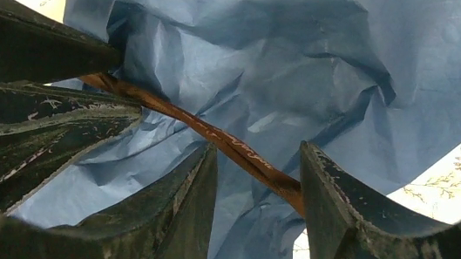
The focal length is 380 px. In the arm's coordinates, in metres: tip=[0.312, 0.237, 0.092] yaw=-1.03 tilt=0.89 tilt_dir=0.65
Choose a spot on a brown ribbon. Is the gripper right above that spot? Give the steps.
Brown ribbon: pixel (285, 187)
Spot straight below the gripper: (265, 145)
Error right in the picture ≈ 0.010 m
Error up in the picture ≈ -0.015 m
Picture right, in the arm's axes = (cos(yaw), sin(yaw)) = (cos(-1.03), sin(-1.03)) = (0.515, -0.857)
Picture up, in the arm's axes = (-sin(yaw), cos(yaw)) = (0.857, 0.515)
Move = error right × picture right + error up × picture up = 0.010 × (0.515, -0.857) + (-0.015) × (0.857, 0.515) = (-0.008, -0.016) m
New position = tip + move = (0.312, 0.237) + (-0.008, -0.016) = (0.304, 0.221) m
Length of the move = √((-0.008)² + (-0.016)²) = 0.018 m
Lined up (within 0.02 m)? 0.018 < 0.02, so yes
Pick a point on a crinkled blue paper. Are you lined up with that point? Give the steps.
Crinkled blue paper: pixel (344, 19)
Spot straight below the gripper: (265, 145)
Error right in the picture ≈ 0.033 m
Error up in the picture ≈ 0.050 m
Picture right, in the arm's axes = (cos(yaw), sin(yaw)) = (cos(-1.03), sin(-1.03)) = (0.515, -0.857)
Picture up, in the arm's axes = (-sin(yaw), cos(yaw)) = (0.857, 0.515)
Move = error right × picture right + error up × picture up = 0.033 × (0.515, -0.857) + 0.050 × (0.857, 0.515) = (0.060, -0.003) m
New position = tip + move = (0.312, 0.237) + (0.060, -0.003) = (0.372, 0.234) m
Length of the move = √(0.060² + (-0.003)²) = 0.060 m
Lined up (within 0.02 m)? 0.060 ≥ 0.02, so no
